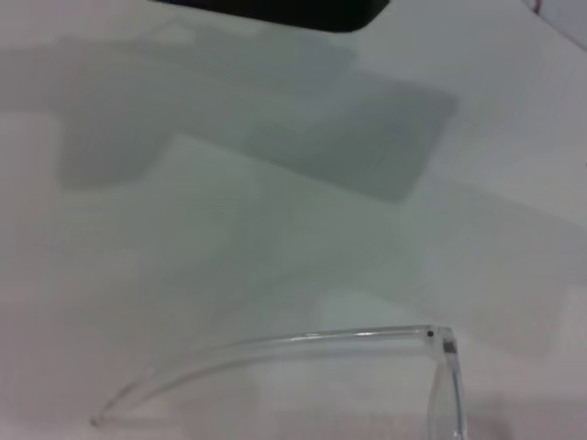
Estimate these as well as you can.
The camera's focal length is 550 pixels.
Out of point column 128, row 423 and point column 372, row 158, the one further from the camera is point column 372, row 158.
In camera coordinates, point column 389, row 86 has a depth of 391 millimeters.
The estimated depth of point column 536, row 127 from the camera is 368 millimeters.
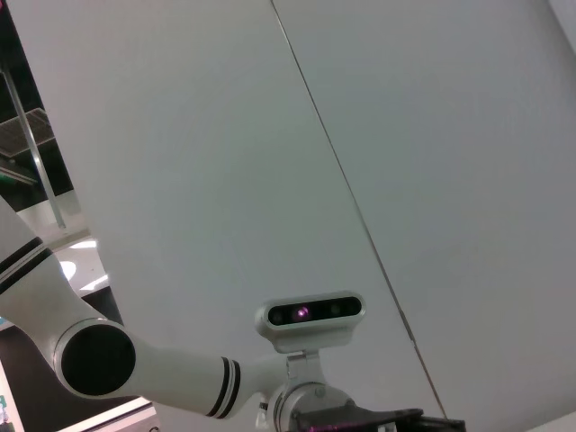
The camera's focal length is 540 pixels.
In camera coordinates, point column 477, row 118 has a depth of 836 millimeters.
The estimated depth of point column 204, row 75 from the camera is 864 millimeters.
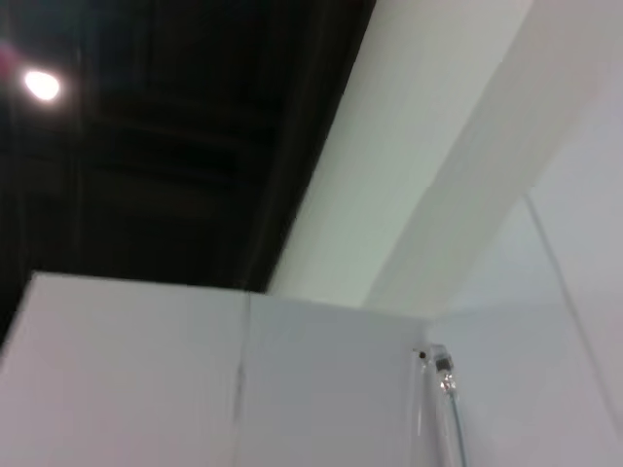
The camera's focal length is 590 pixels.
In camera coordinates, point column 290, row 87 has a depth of 3566 millimeters.
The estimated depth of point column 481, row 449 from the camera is 881 millimeters.
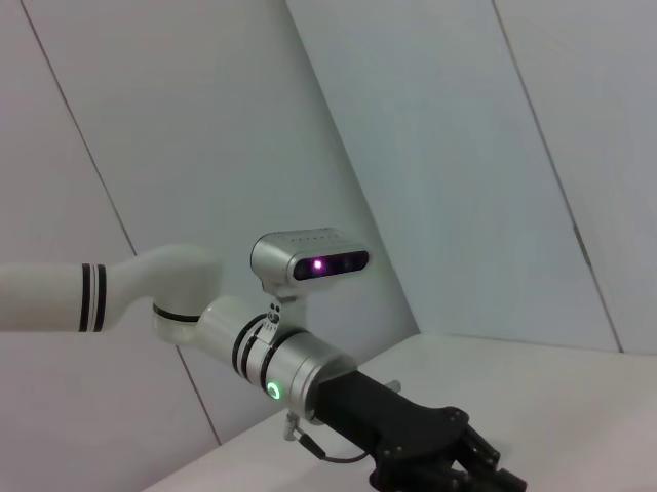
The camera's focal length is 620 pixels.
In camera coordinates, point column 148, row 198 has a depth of 939 millimeters.
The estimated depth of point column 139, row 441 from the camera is 907 millimeters.
